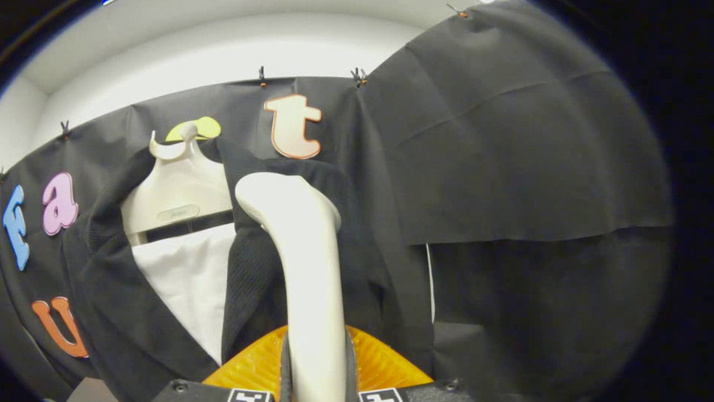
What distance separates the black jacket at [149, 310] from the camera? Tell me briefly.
Maybe 13.2cm.

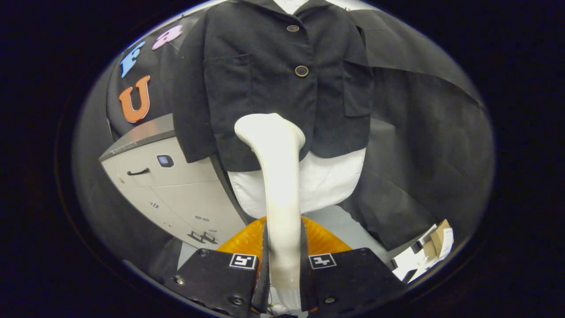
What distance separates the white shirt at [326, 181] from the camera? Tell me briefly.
Maybe 31.9cm.

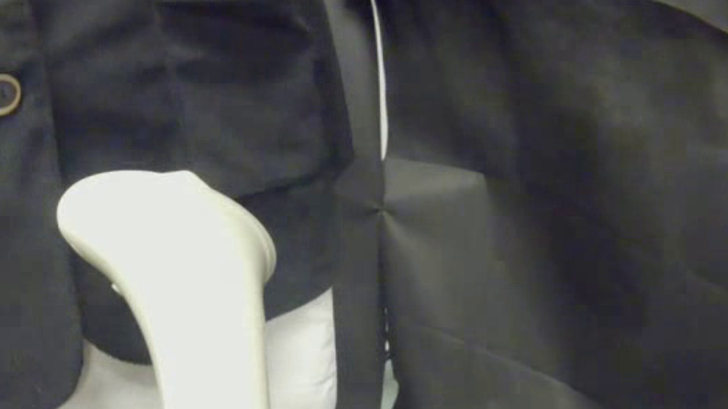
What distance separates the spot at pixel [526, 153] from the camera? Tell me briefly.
Maybe 70.9cm.

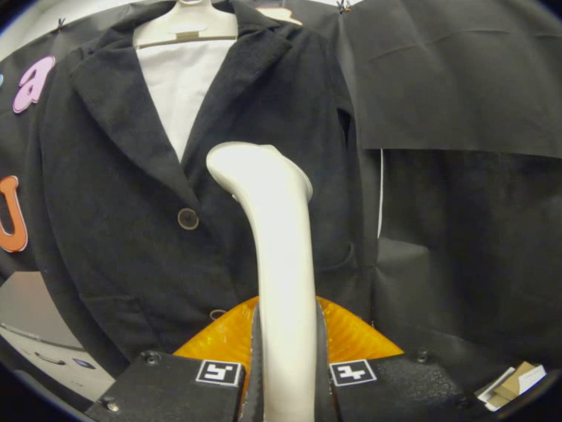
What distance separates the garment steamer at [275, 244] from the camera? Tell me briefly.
Maybe 12.8cm.

